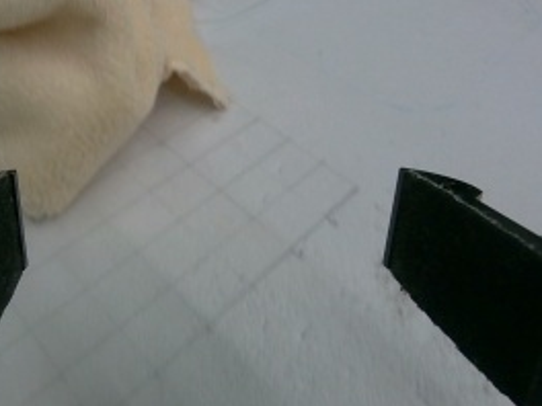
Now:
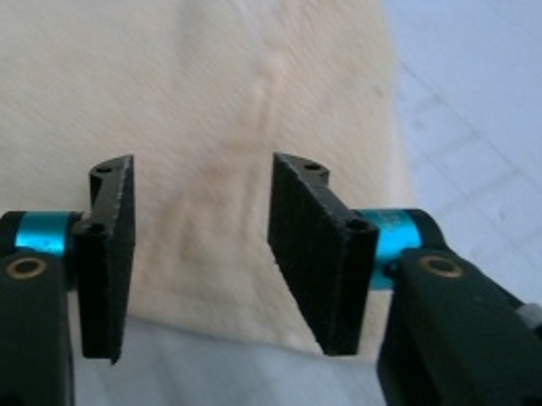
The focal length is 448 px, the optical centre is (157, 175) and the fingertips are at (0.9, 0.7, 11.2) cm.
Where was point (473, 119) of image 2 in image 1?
[254, 110]
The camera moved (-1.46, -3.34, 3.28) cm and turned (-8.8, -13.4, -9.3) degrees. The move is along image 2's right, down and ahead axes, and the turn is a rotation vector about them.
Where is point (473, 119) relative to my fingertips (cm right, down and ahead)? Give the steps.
Match in image 1: (254, 110)
Lens distortion: small
Without the rotation = (254, 110) rotated by (8.8, 13.4, 9.3) degrees = (394, 57)
Shift in x = 394 - 473 = -79 px
Pixels from centre = 394 - 157 = 237 px
Depth = (focal length · move right - pixels from centre · move ahead) / shift = (448 · (-1.46) - 237 · 3.28) / (-79) = (-654.08 - 777.36) / (-79) = -1431.44 / (-79) = 18.1 cm
Right of the camera = (x - centre x) · depth / focal length = (473 - 157) · 18.1 / 448 = 12.8 cm
Down from the camera = (y - centre y) · depth / focal length = (119 - 175) · 18.1 / 448 = -2.3 cm
From the fingertips = (right, down, depth) - fingertips = (12.8, -2.3, 18.1) - (0.9, 0.7, 11.2) = (11.9, -3.0, 6.9) cm
Would the fingertips close on that exact spot? no
